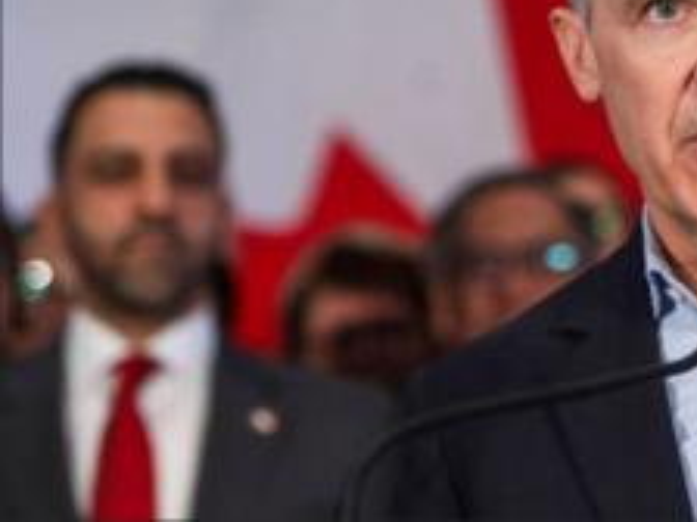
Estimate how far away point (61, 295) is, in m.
10.374
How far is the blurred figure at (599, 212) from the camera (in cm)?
1099.2
